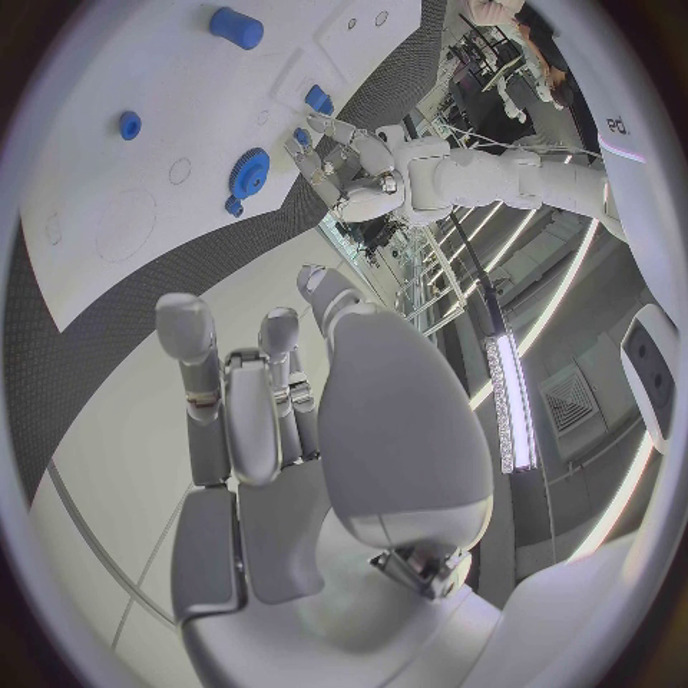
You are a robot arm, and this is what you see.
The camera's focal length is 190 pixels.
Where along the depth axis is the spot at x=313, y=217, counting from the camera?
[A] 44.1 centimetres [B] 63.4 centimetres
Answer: B
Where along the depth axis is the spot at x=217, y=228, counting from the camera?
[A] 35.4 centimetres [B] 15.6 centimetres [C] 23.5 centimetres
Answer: C
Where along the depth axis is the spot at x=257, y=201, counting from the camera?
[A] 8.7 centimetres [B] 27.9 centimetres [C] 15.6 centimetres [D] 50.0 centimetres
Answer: B
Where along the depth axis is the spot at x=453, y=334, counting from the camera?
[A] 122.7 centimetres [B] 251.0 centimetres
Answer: B
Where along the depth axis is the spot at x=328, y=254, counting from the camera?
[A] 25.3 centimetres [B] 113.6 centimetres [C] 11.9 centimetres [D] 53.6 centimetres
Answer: B
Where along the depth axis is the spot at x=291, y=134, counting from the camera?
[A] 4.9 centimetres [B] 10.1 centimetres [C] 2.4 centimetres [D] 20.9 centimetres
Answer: D
